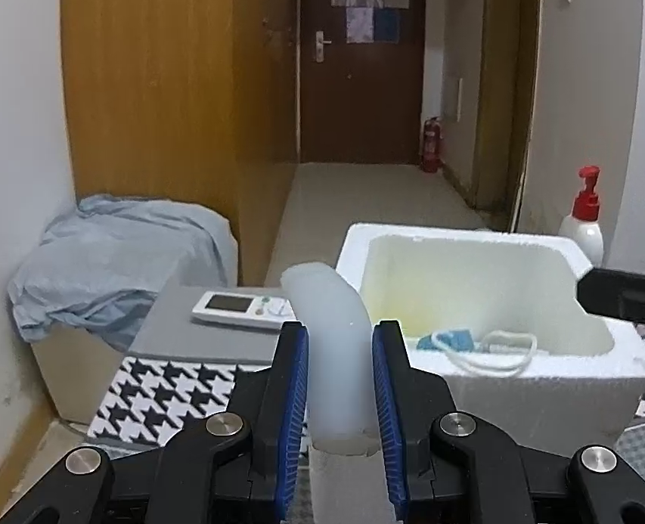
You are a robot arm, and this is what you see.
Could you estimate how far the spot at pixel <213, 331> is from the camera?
50.5cm.

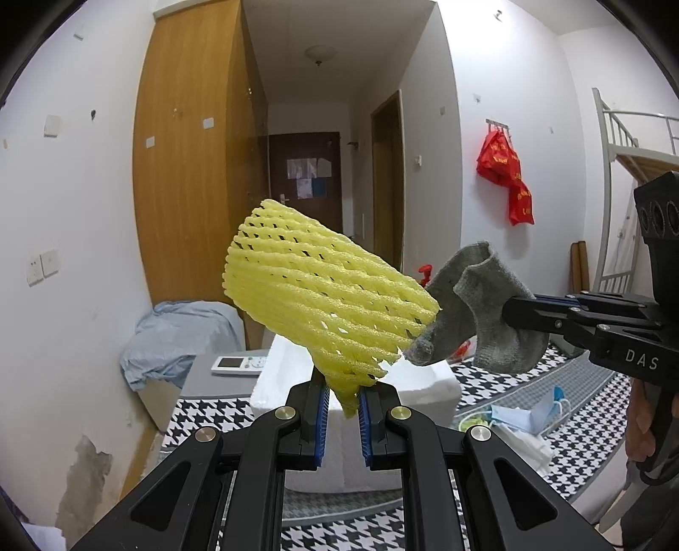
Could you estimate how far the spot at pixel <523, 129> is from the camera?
117.4cm.

